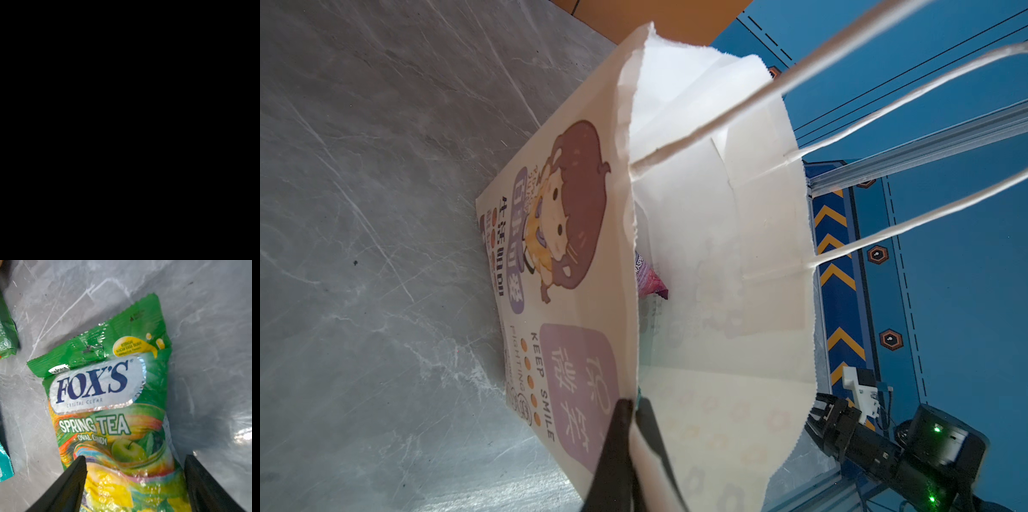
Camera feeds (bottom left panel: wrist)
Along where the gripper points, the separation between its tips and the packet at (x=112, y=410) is 0.011 m.
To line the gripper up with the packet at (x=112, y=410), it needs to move 0.013 m left.
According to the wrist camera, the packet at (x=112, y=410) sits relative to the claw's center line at 0.032 m up.
